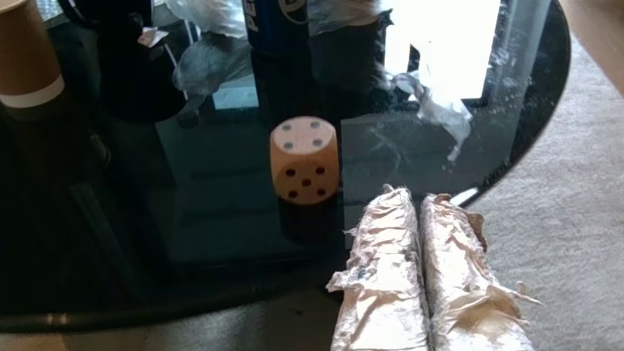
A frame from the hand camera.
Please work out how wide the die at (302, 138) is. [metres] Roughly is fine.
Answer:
0.05 m.
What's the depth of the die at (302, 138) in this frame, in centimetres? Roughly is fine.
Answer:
38 cm.
